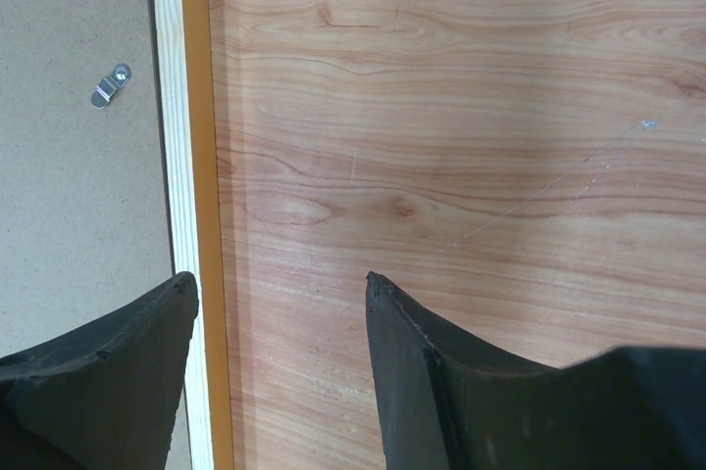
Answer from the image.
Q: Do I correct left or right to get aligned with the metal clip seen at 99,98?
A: left
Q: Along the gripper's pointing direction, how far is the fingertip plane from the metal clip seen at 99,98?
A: 11.1 cm
